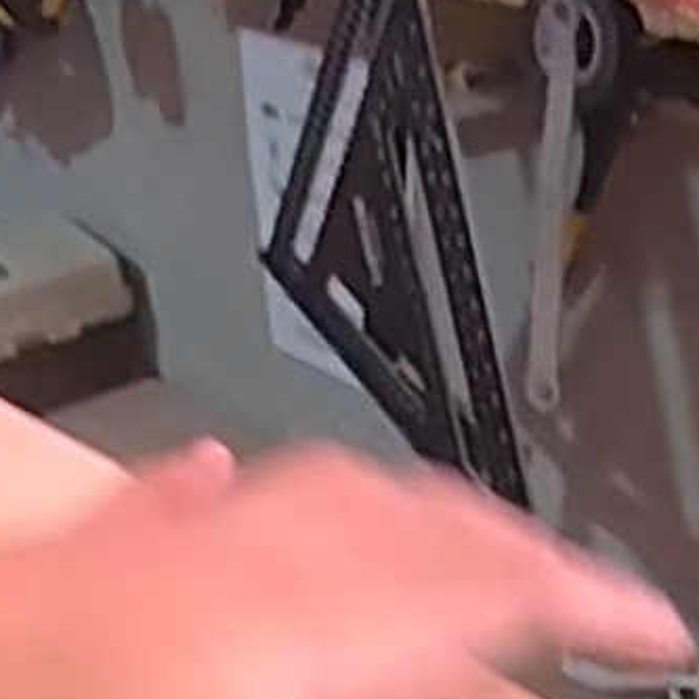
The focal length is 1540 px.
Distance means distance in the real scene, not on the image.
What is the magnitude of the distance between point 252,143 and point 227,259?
0.194 meters

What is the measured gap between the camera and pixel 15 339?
61.30 inches

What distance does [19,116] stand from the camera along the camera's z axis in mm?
1693

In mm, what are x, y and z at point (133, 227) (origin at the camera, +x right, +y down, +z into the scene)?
(-218, -121, 1589)

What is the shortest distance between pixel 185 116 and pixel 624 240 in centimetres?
54.3

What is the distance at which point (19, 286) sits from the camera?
154.6 centimetres

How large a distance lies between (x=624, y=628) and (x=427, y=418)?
0.679 m

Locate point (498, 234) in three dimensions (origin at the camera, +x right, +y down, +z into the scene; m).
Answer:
(0.115, -0.088, 1.194)

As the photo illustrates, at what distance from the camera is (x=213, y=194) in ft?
4.926

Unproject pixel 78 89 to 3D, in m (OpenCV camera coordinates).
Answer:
(-0.269, -0.257, 1.579)

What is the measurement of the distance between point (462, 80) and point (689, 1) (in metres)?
0.349

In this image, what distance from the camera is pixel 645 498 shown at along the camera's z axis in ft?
3.774

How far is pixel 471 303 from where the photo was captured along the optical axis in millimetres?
902

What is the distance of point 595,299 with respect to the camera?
110.2cm

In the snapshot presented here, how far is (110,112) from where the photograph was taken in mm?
1572

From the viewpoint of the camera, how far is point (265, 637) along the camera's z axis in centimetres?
24.7
